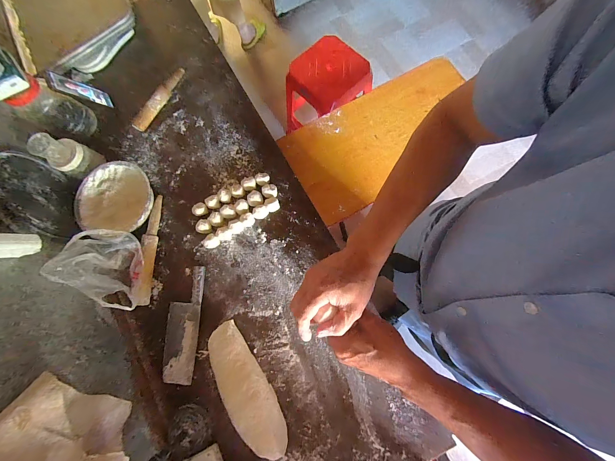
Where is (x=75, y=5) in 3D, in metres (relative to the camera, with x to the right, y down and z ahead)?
(-0.835, -0.810, 0.947)

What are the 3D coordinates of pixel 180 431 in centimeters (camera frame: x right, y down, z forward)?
(-29.9, 47.5, 62.3)

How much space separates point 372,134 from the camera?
1.01 metres

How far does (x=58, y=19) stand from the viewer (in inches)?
37.07

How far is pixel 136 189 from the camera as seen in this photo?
80.0 centimetres

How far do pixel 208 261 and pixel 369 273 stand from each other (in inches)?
21.68

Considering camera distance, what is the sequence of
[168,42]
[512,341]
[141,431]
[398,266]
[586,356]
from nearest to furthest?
[586,356] < [512,341] < [398,266] < [141,431] < [168,42]

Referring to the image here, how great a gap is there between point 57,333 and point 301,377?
53.1cm

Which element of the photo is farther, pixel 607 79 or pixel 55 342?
pixel 55 342

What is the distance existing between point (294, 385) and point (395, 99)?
105.2 centimetres

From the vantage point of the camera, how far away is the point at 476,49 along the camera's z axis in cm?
171.5

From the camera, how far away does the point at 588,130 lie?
0.18 meters

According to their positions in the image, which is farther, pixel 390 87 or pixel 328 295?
pixel 390 87

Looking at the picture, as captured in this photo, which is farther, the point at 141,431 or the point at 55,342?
the point at 141,431

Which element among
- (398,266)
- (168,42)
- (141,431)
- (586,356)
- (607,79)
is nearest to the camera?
(607,79)

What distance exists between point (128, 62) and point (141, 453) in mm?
1165

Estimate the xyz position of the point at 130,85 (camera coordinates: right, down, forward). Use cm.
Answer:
(-60.9, -49.9, 90.9)

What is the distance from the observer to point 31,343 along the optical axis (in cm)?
48.4

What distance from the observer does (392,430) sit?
2.041 feet

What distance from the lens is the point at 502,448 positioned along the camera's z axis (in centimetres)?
26.9

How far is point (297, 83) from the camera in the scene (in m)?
1.21

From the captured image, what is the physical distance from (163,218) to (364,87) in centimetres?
101.1

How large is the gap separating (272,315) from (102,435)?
39.4cm
